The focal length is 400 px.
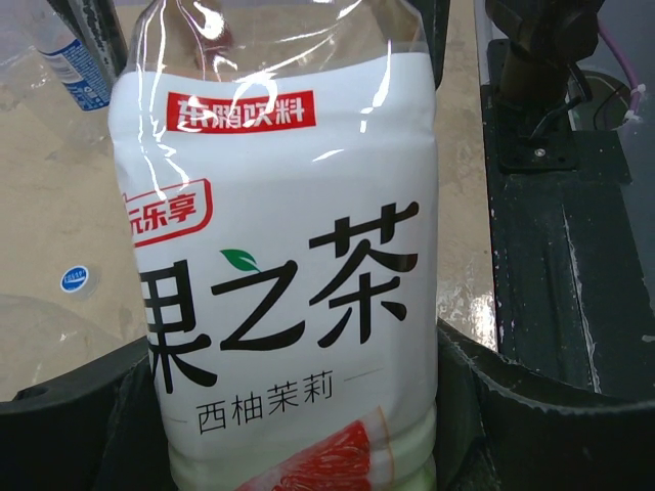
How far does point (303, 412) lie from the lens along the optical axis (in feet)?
0.270

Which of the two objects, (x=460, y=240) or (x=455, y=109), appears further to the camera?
(x=455, y=109)

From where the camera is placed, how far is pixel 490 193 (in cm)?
37.8

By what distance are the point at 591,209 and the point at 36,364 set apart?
41.3cm

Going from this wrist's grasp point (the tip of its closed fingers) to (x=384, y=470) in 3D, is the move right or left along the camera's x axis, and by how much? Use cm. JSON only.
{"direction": "right", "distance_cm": 2.0}

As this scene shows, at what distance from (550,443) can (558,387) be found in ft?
0.085

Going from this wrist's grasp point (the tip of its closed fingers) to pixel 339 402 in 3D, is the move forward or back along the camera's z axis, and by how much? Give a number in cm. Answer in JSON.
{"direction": "back", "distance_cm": 6.5}

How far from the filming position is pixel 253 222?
2.82 inches

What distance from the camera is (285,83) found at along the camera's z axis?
71 mm

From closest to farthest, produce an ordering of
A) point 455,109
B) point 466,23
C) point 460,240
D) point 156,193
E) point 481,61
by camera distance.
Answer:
point 156,193, point 460,240, point 455,109, point 481,61, point 466,23

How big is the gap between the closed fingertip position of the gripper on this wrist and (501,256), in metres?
0.249

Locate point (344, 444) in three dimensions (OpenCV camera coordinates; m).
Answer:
(0.002, 0.042, 0.086)

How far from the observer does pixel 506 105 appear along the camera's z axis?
414 mm

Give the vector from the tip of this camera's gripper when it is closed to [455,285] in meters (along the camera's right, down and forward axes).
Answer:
(0.112, 0.007, 0.191)

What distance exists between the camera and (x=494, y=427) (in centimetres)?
7.4

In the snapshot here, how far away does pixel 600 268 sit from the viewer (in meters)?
0.320

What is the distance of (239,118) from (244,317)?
3.6 centimetres

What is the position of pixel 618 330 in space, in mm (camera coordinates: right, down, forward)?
(213, 61, 295)

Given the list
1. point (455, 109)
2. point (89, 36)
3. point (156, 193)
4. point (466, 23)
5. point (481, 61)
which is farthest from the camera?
point (466, 23)

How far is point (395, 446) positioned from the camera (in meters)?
0.089

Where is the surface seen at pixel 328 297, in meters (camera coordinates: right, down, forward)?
(-0.001, 0.009, 0.077)

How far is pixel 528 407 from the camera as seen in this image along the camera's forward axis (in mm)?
62

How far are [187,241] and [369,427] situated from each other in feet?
0.178

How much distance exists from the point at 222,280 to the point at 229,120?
2.9cm

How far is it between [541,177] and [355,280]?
14.25 inches

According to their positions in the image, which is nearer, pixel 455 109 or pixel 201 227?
pixel 201 227
